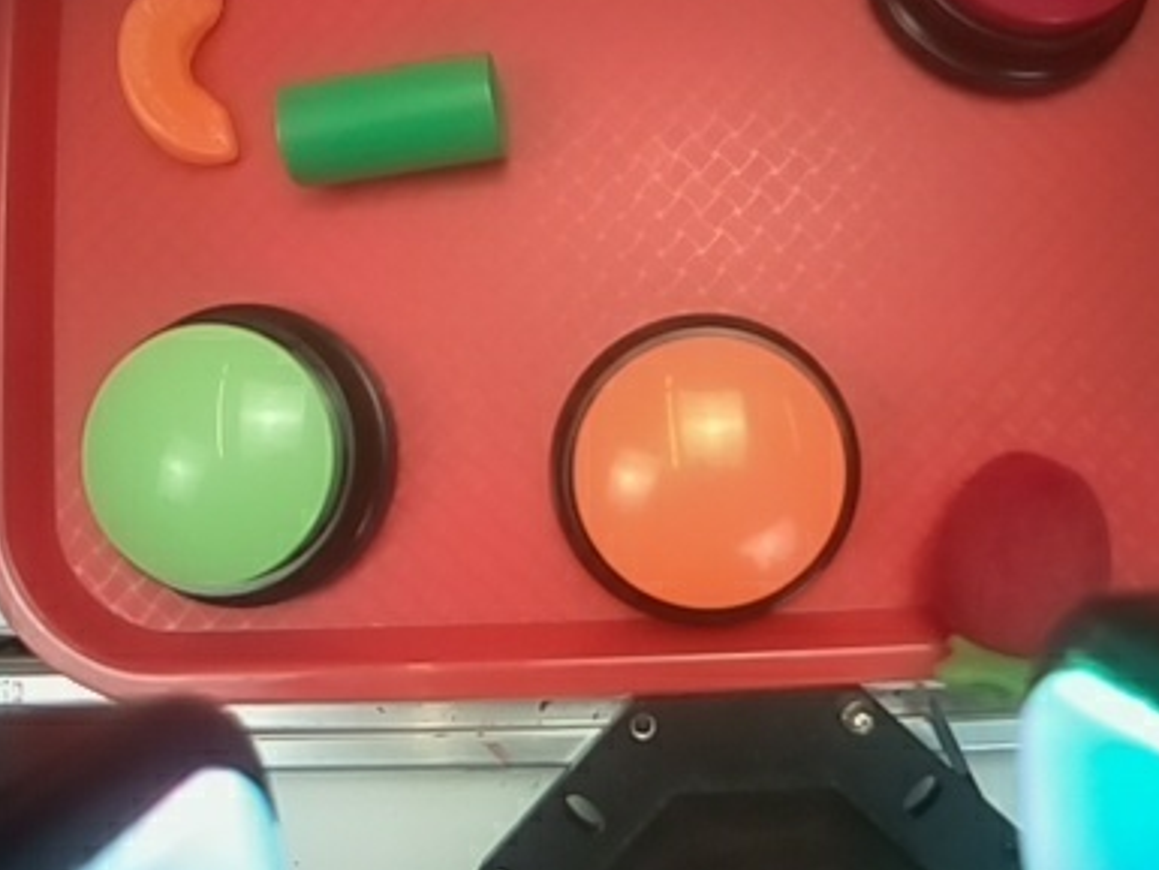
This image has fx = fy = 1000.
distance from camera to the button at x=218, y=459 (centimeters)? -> 25.9 cm
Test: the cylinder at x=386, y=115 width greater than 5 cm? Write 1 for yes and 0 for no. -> 0
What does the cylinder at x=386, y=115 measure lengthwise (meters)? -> 0.063 m
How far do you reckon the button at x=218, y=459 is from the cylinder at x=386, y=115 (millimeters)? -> 104 mm
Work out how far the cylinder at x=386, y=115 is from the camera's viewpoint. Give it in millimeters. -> 273 mm
